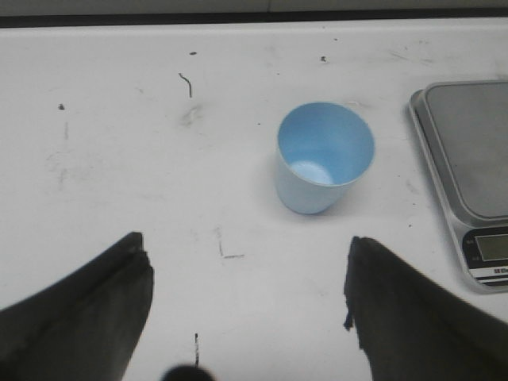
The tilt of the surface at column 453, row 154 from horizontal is 4°.
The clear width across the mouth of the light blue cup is 2.9 in.
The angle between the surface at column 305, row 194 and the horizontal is 82°.
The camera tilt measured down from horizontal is 65°.
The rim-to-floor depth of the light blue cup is 3.0 in.
